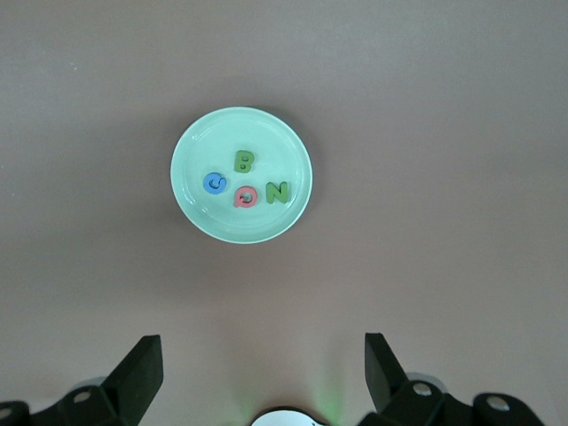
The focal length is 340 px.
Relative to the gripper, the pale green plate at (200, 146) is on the left.
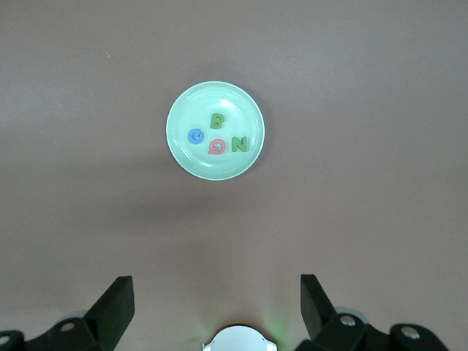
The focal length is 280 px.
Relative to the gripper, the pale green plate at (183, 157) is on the left.
